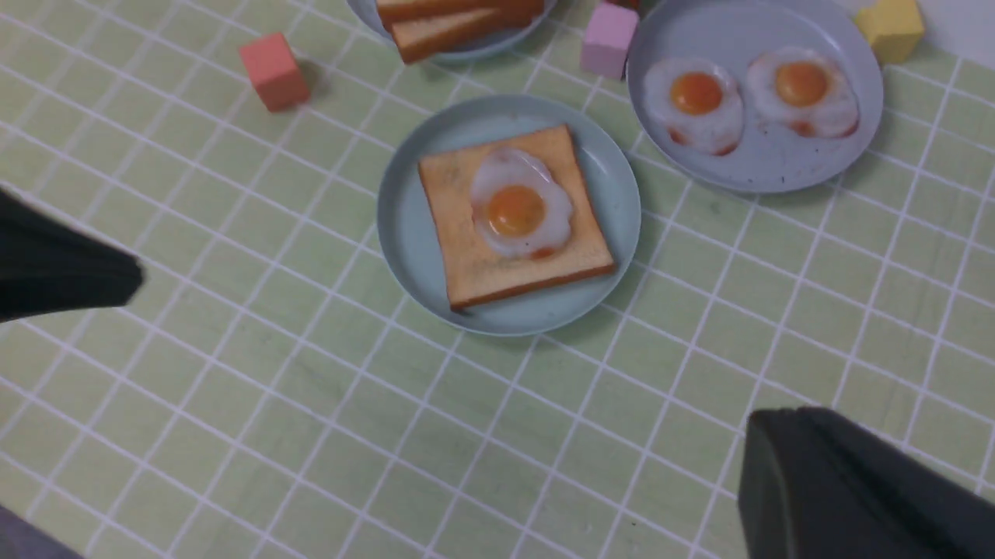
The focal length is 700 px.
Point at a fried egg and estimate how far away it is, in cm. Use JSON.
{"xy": [799, 90], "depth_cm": 53.5}
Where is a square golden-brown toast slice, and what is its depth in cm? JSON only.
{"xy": [488, 276], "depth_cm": 47.8}
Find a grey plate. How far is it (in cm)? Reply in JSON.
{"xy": [495, 117], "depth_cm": 53.8}
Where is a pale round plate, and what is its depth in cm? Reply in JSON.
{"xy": [499, 41], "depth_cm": 55.6}
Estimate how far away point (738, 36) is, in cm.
56.0
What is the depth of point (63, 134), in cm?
55.1
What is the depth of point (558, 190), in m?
0.489
